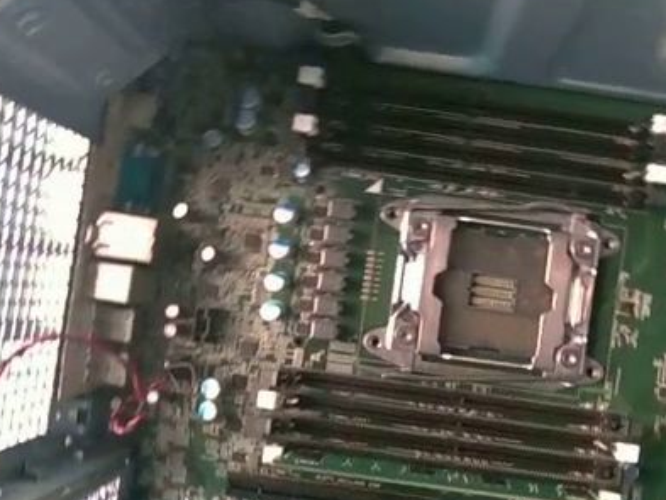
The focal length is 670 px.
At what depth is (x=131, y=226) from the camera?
0.272 metres

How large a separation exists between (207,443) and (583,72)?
222mm

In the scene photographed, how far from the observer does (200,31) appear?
28.8 cm

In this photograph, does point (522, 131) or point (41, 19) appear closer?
point (41, 19)

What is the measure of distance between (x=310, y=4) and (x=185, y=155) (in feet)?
0.293

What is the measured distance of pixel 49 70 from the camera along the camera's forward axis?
22.1 centimetres

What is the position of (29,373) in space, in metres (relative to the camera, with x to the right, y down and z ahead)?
(-0.106, 0.044, 0.245)

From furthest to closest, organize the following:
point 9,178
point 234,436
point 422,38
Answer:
point 234,436 > point 422,38 > point 9,178

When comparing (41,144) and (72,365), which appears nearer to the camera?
(41,144)

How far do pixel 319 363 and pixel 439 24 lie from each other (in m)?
0.146

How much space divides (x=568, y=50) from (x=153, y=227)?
0.174m

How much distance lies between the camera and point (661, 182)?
0.855 feet

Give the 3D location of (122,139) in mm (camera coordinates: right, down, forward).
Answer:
(-86, -45, 289)

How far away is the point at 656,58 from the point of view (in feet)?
0.788

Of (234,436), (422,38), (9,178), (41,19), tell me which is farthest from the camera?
(234,436)

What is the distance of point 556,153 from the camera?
281mm

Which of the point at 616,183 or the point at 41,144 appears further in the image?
the point at 616,183

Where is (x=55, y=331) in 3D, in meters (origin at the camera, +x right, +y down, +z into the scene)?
(-0.103, 0.031, 0.259)

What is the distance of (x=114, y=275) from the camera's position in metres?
0.273

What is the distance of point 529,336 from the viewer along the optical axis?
0.276m

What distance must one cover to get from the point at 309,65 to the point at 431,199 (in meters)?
0.079

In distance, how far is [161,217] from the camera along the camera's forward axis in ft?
0.982

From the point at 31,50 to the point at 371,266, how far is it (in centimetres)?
14.8
